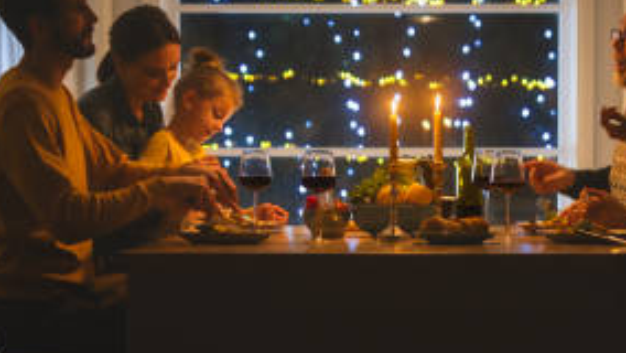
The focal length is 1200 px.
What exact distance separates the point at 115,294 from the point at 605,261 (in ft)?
4.09

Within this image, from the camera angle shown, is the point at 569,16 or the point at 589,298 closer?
the point at 589,298

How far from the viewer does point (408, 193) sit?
297 centimetres

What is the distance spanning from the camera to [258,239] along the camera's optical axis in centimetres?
274

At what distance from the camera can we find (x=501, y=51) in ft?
17.6

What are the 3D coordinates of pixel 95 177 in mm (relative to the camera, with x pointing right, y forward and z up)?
(-583, 3300, -4)

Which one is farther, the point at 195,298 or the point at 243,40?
the point at 243,40

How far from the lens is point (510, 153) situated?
9.51 ft

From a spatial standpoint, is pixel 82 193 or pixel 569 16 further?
pixel 569 16

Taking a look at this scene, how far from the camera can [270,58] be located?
5.51 meters

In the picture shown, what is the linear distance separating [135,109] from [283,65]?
1.78 metres

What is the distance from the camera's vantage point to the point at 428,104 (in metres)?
5.44

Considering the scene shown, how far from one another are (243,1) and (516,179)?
2.83 metres

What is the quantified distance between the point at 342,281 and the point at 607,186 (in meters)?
1.58

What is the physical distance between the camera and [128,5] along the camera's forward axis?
16.9 feet

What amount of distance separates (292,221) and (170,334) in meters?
2.95

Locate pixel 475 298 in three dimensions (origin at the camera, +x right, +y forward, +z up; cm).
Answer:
(35, 259, -27)

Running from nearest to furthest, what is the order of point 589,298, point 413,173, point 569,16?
1. point 589,298
2. point 413,173
3. point 569,16

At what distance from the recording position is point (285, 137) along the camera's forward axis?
5.52m

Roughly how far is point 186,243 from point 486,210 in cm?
81

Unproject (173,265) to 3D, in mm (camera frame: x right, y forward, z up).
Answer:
(-300, 2613, -193)

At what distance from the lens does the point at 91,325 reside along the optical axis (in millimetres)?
2906

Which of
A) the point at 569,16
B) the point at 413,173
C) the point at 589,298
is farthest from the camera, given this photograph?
the point at 569,16
